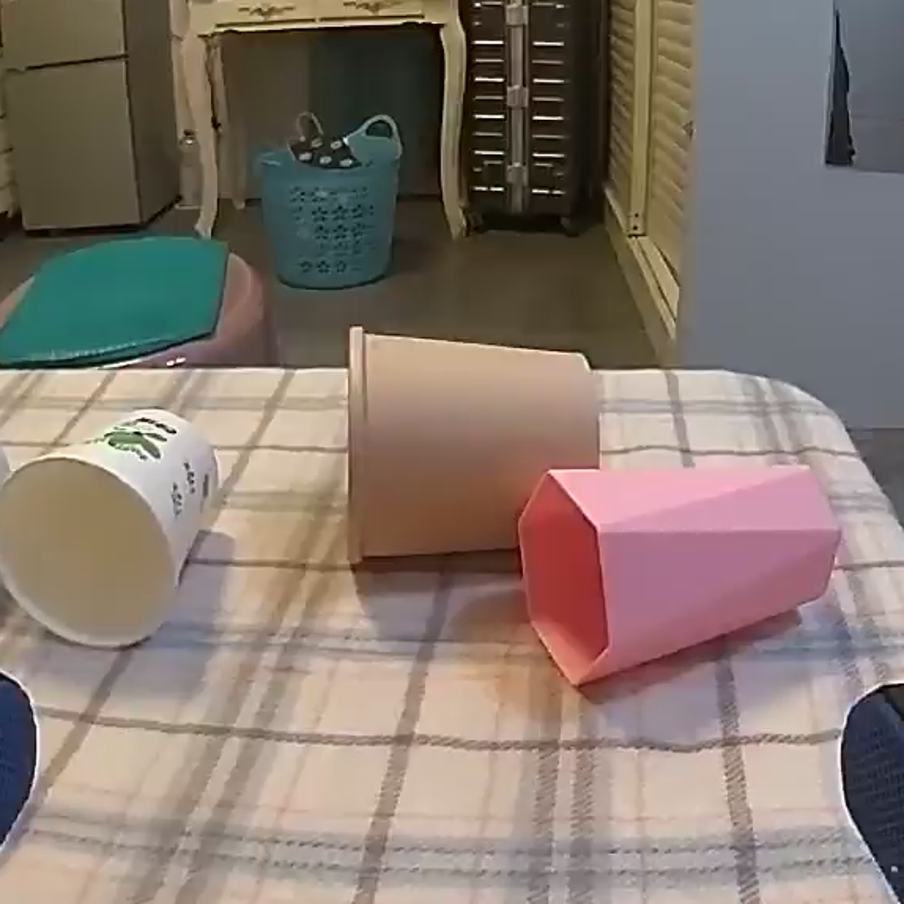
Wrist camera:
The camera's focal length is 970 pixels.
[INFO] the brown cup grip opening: 0.09m
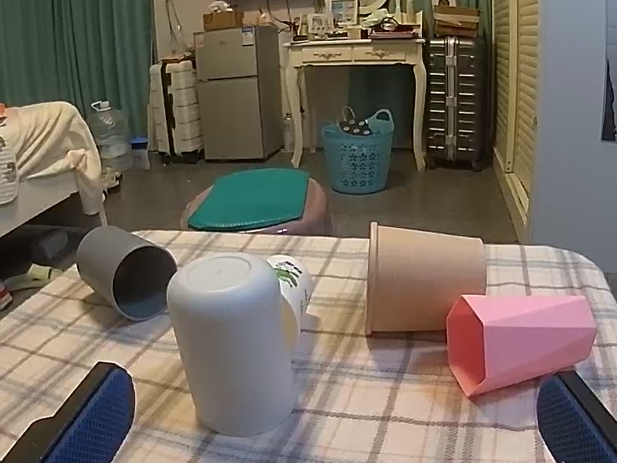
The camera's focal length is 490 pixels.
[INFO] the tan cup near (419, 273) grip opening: 0.09m
